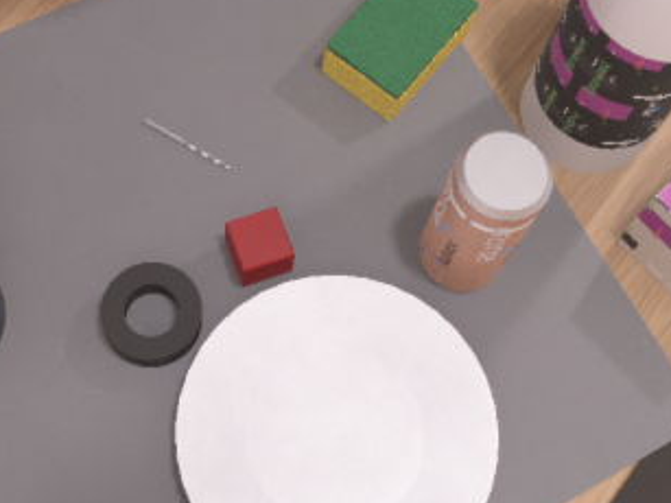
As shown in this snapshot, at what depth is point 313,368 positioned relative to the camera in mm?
744

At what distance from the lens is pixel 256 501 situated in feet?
2.336

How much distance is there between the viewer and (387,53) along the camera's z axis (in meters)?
0.779

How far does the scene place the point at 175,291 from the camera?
0.736 meters

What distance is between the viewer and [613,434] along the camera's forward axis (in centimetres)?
75.2
